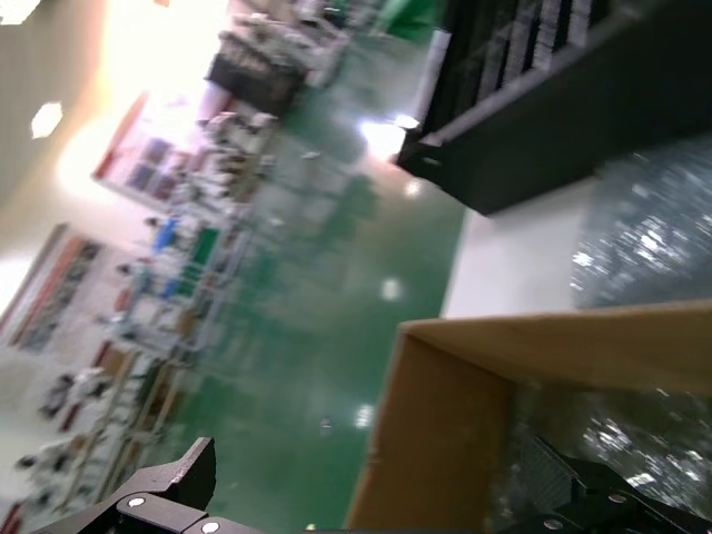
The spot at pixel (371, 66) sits 4.69 m from the camera.
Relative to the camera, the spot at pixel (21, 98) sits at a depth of 5.53 m.
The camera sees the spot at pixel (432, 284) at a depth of 2.10 m.
